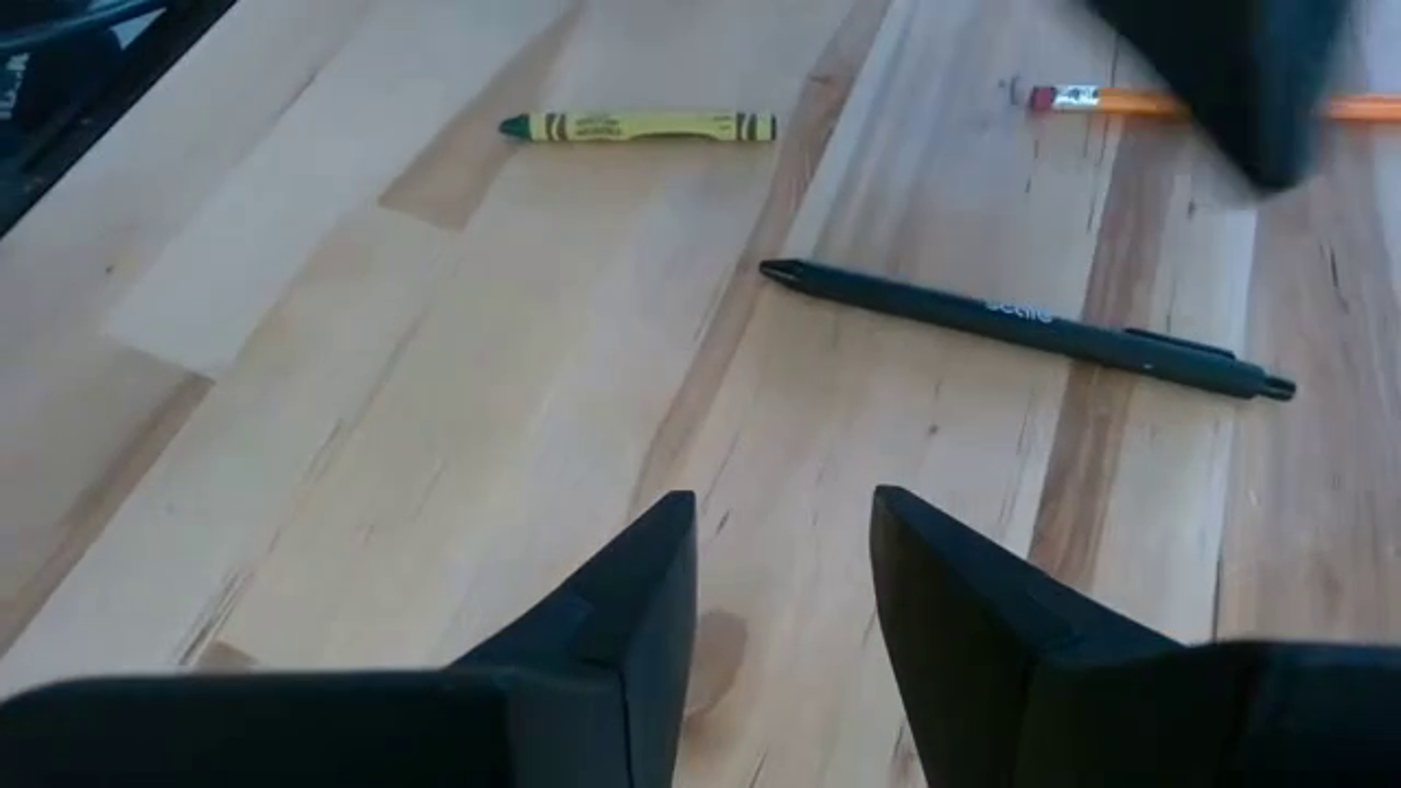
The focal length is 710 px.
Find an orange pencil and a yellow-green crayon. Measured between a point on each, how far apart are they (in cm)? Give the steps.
Orange pencil: at (1106, 99), depth ~ 23.6 cm
Yellow-green crayon: at (635, 128), depth ~ 22.7 cm
Offset in the image plane ~ 15.8 cm
Depth offset = 23.6 - 22.7 = 0.9 cm
Total distance = sqrt(offset in the image plane**2 + depth offset**2) = sqrt(15.8**2 + 0.9**2) = 15.8 cm
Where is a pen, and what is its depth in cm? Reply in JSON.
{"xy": [1016, 327], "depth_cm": 19.5}
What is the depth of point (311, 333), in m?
0.205
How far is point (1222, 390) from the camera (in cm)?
19.0
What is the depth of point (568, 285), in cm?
21.0
